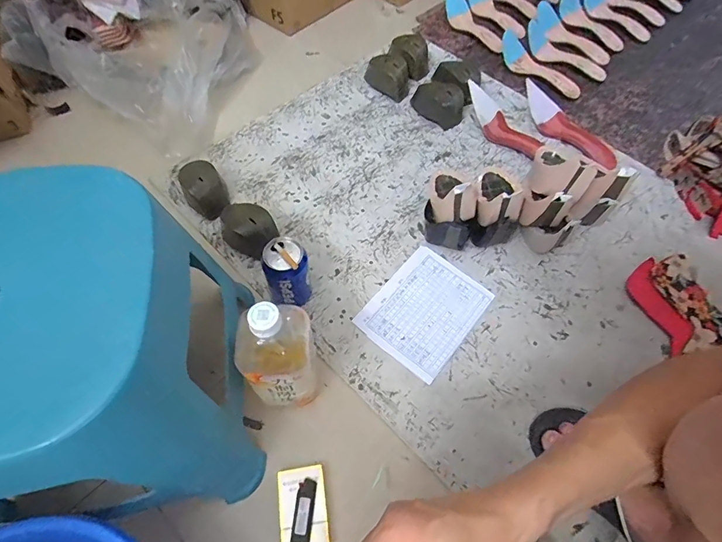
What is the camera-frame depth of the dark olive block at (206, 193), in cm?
69.3
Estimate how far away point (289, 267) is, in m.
0.56
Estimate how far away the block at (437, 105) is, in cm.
83.4
